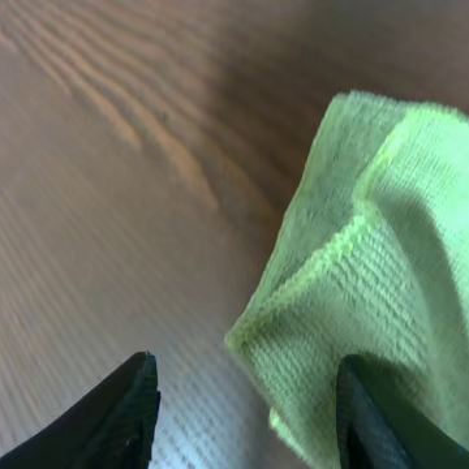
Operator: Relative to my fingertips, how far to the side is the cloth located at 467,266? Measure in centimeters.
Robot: right: 5.5
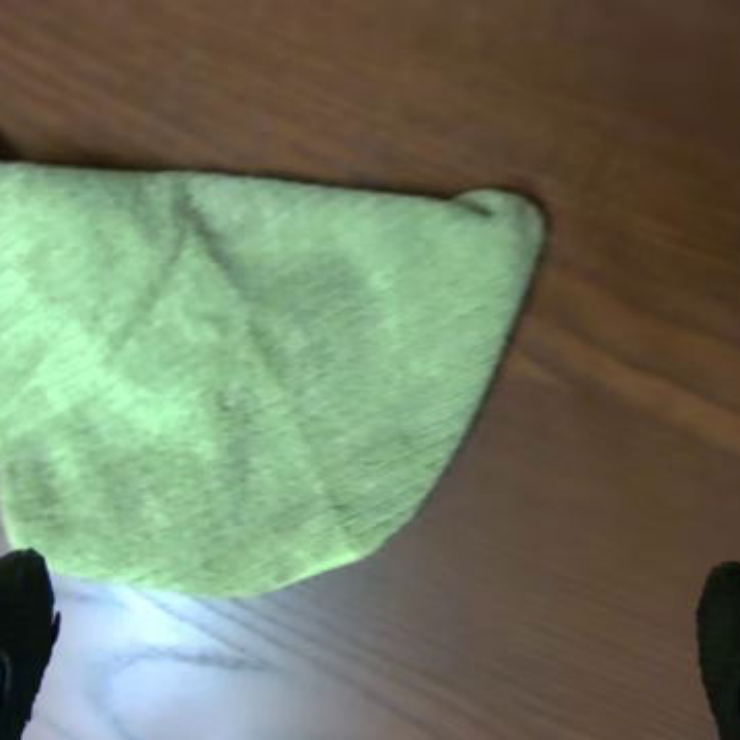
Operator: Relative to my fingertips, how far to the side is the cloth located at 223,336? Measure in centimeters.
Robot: left: 6.9
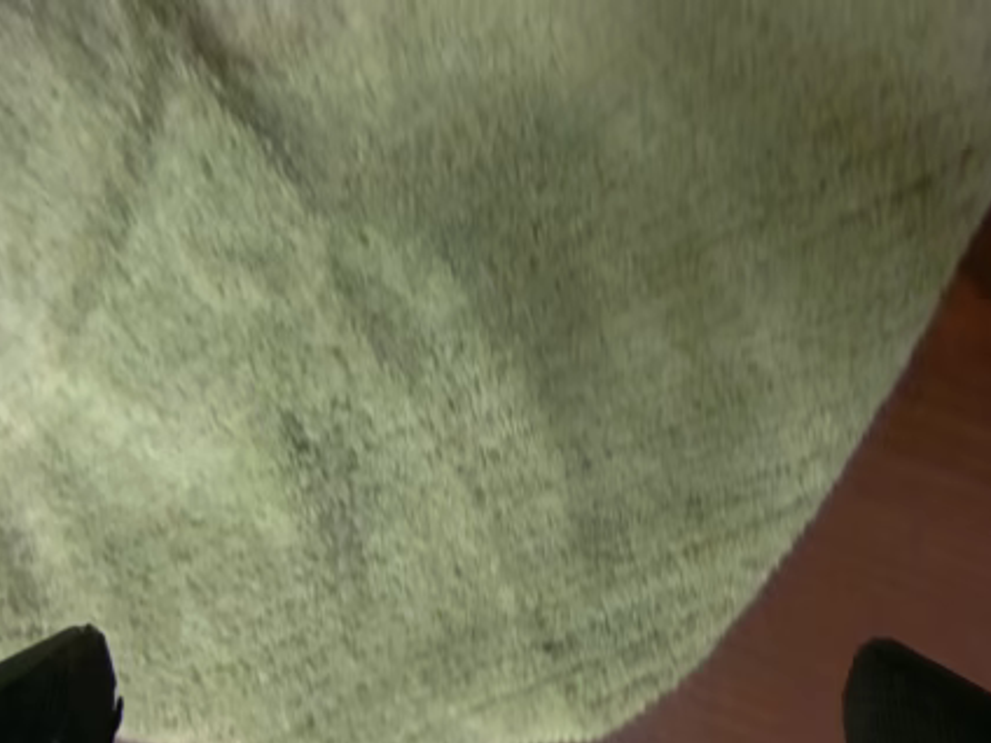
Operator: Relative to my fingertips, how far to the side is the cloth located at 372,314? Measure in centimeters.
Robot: left: 2.1
